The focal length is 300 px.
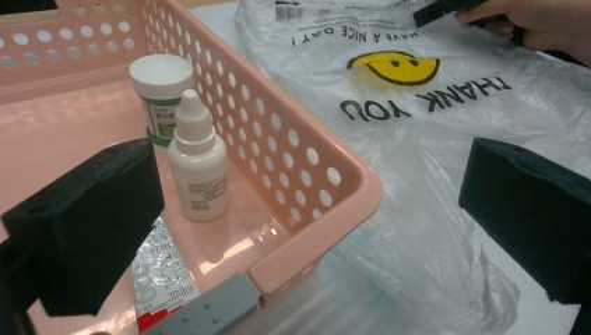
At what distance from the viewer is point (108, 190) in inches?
2.44

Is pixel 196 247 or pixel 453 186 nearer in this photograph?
pixel 196 247

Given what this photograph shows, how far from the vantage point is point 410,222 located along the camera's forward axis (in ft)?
0.69

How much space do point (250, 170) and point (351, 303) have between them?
0.335ft

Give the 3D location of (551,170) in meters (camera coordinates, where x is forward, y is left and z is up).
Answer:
(0.066, -0.056, -0.001)

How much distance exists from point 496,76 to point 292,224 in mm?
348

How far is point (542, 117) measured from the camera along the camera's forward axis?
32.9 centimetres

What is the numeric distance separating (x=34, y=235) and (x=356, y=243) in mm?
169

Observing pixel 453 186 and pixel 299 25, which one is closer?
pixel 453 186

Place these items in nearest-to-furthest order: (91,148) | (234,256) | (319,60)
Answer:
(234,256)
(91,148)
(319,60)

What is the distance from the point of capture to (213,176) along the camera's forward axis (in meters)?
0.16

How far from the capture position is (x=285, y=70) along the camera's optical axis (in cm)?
32.7

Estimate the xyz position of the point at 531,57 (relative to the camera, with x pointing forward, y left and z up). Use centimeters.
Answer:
(38.2, -30.0, 14.0)

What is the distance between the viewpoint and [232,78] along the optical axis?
18.3 centimetres

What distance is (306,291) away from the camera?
167 millimetres

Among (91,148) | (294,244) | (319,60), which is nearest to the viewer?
(294,244)

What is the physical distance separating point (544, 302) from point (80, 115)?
0.35 metres

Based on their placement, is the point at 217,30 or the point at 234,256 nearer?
the point at 234,256

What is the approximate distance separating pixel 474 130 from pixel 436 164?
0.254ft

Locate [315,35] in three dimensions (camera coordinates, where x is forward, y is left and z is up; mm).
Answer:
(376, -24, 164)

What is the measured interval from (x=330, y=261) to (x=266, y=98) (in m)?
0.10

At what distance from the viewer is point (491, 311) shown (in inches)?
6.89

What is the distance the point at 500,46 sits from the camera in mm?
405
